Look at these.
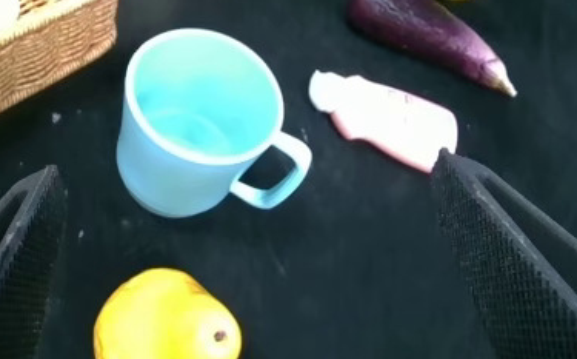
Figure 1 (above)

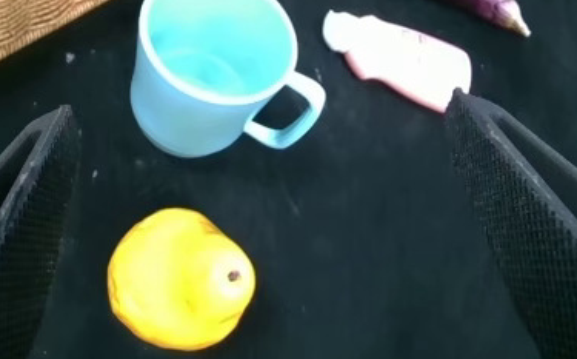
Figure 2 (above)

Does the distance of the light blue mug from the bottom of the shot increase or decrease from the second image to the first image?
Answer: Decrease.
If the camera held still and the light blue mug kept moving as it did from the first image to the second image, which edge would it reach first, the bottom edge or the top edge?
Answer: The top edge.
